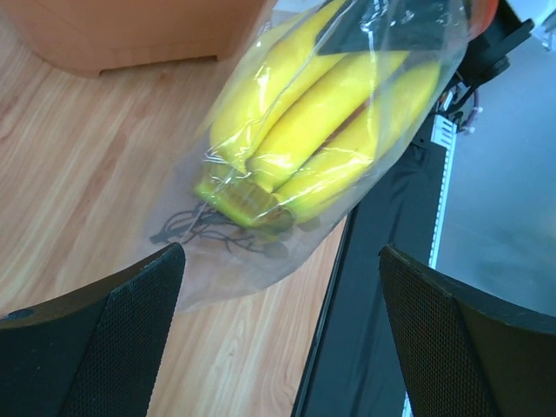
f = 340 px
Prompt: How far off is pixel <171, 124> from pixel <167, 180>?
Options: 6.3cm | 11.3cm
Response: 6.3cm

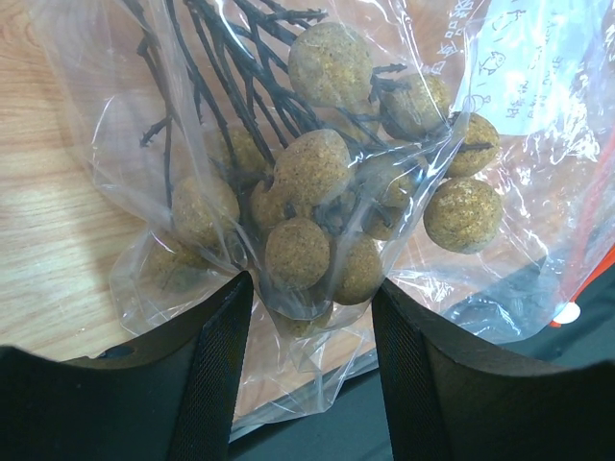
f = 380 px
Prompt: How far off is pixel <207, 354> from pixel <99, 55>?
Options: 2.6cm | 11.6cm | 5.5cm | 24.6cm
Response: 11.6cm

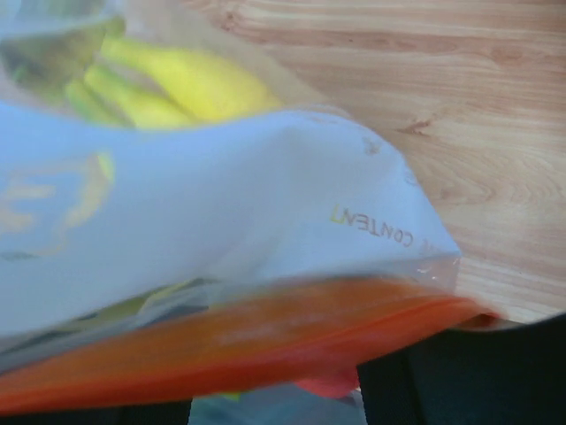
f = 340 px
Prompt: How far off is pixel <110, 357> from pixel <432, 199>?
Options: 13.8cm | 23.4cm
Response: 23.4cm

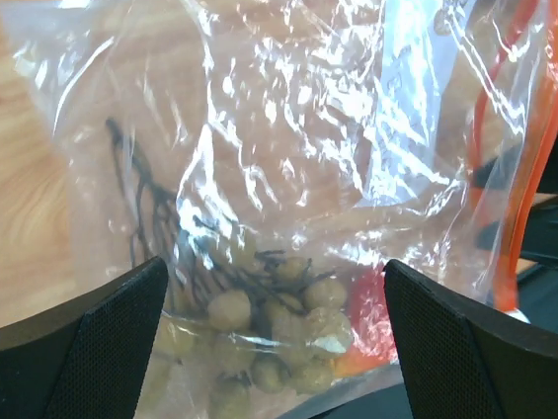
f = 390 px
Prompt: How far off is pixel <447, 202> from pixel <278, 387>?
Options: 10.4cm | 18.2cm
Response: 18.2cm

